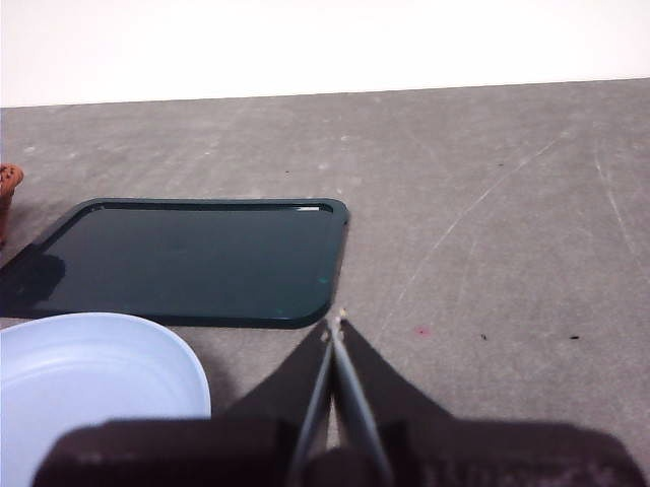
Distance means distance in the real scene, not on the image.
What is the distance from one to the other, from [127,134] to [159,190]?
205mm

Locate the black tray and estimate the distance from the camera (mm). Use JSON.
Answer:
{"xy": [194, 259], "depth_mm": 360}

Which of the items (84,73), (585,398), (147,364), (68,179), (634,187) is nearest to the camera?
(585,398)

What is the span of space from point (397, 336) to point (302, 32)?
0.55 meters

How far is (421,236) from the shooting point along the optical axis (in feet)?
1.23

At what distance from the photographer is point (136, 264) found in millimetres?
359

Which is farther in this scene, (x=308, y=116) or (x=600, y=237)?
(x=308, y=116)

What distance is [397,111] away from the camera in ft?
2.07

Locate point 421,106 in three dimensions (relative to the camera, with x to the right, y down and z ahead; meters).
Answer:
(0.124, -0.190, 0.639)

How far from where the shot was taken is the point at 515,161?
0.47 metres

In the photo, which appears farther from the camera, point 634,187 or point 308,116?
point 308,116

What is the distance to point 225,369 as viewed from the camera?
27.6 centimetres

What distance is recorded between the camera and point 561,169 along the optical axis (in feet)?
1.48

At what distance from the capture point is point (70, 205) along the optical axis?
459 mm

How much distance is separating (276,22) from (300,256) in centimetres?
46.6

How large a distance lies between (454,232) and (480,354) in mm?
129

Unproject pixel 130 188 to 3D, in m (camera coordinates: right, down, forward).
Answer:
(-0.213, -0.057, 0.485)

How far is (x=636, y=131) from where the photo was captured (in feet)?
1.68
